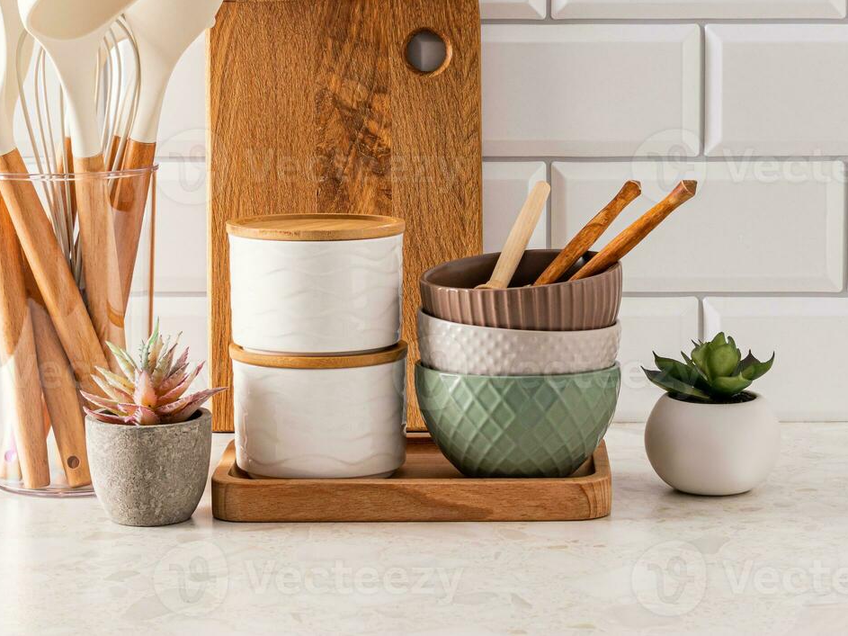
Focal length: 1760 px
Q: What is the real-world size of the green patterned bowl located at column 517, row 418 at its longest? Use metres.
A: Approximately 0.107 m.
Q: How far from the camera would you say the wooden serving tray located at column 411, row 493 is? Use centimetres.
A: Its depth is about 99.9 cm.
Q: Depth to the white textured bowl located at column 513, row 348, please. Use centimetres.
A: Roughly 99.3 cm.
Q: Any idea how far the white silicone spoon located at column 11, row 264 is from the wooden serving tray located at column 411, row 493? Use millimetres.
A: Best guess: 274 mm.
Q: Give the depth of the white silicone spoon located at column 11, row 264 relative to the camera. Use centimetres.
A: It's about 104.0 cm away.
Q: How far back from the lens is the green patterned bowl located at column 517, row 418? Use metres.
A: I'd estimate 0.998 m.
